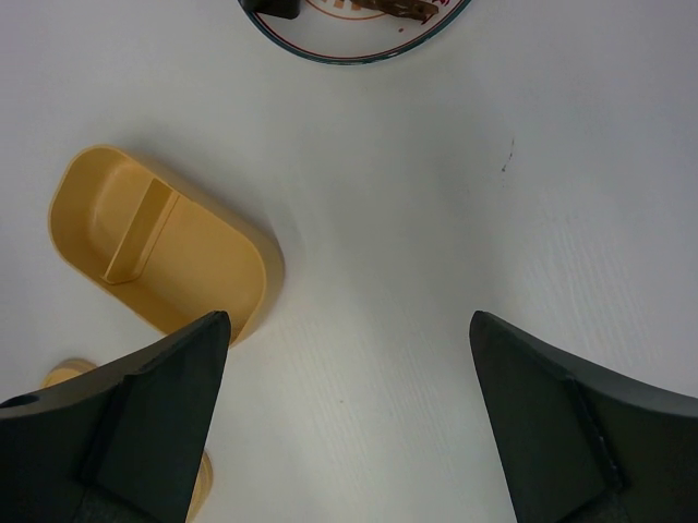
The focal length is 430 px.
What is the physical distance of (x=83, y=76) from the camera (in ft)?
1.197

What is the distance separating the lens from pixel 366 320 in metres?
0.332

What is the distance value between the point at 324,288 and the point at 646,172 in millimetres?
239

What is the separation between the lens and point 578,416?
0.080 m

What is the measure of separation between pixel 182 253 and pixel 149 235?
32 mm

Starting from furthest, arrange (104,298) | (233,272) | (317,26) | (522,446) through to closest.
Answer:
(104,298) > (233,272) > (317,26) > (522,446)

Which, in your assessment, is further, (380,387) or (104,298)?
(104,298)

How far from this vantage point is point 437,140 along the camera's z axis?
30.8cm

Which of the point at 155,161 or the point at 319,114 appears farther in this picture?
the point at 155,161

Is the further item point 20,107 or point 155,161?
point 20,107

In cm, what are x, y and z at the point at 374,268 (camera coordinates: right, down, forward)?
(1.6, 0.2, 32.7)

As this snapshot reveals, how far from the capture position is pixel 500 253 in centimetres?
30.6

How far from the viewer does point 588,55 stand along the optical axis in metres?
0.283

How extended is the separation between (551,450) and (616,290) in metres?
0.246

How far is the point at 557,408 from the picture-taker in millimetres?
88

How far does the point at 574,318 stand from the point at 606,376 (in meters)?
0.235

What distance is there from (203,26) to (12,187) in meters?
0.235

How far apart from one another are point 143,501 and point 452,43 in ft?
1.042

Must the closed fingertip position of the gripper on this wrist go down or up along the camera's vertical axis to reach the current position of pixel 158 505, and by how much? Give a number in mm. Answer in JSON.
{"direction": "down", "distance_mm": 36}

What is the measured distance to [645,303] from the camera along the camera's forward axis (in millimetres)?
290

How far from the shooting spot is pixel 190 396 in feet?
0.378

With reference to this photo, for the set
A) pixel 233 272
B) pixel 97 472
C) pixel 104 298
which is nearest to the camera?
pixel 97 472

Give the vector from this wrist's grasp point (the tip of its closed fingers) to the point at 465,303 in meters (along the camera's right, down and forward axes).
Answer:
(0.084, 0.008, 0.166)

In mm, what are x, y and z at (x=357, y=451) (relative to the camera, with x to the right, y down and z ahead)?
(3, 150, 343)

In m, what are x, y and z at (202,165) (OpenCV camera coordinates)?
(-0.124, -0.083, 0.349)

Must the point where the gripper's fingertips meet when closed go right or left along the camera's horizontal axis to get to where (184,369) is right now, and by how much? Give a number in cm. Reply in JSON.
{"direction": "left", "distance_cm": 4.3}

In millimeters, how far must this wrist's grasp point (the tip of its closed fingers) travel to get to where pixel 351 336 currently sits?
190
